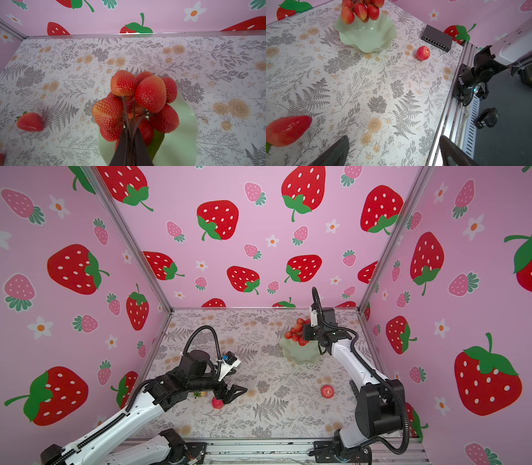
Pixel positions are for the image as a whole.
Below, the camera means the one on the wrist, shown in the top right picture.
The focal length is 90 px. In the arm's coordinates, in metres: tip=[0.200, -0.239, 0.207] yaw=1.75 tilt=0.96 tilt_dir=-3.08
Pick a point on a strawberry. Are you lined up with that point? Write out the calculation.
Strawberry: at (287, 130)
Where the gripper would land if it went straight down: (383, 139)
Error right in the image ≈ -0.210 m
Error up in the image ≈ 0.018 m
Image right, in the arm's axes = (cos(yaw), sin(yaw)) = (cos(1.75), sin(1.75)) = (-0.178, 0.984)
Image up, in the arm's axes = (-sin(yaw), cos(yaw)) = (-0.984, -0.178)
Move = error right · image right + error up · image up = -0.210 · (-0.178, 0.984) + 0.018 · (-0.984, -0.178) = (0.020, -0.210) m
Target = tip + move = (0.200, -0.239) + (0.020, -0.210) = (0.220, -0.449) m
Distance to move = √(0.020² + (-0.210)²) = 0.211 m
Lined up (within 0.02 m)? 0.211 ≥ 0.02, so no
